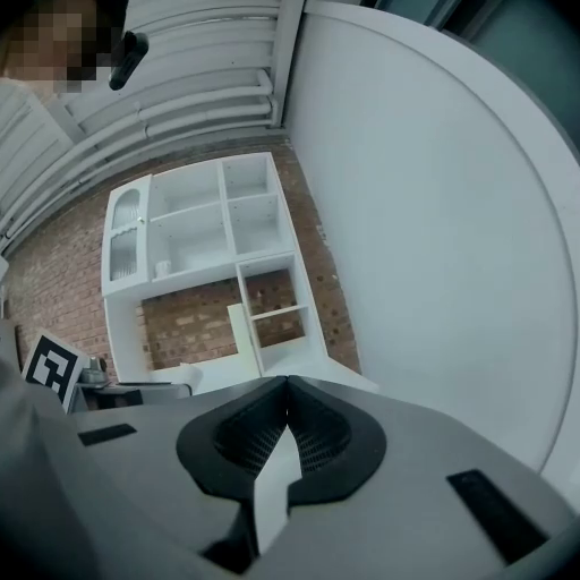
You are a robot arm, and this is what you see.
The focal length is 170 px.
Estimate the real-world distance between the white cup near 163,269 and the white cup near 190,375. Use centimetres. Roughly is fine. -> The real-world distance between the white cup near 163,269 and the white cup near 190,375 is approximately 68cm.
